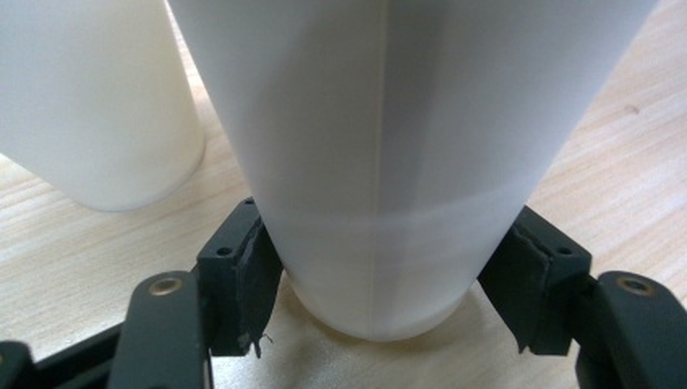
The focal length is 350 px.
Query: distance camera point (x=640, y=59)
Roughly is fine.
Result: 7 inches
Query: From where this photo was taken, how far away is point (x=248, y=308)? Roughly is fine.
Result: 3 inches
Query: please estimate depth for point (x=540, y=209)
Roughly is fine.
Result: 5 inches
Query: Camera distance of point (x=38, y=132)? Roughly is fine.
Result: 4 inches
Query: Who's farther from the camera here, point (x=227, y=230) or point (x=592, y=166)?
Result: Point (x=592, y=166)
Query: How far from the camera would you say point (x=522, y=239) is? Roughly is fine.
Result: 3 inches
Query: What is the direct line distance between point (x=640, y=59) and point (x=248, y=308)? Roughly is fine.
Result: 9 inches
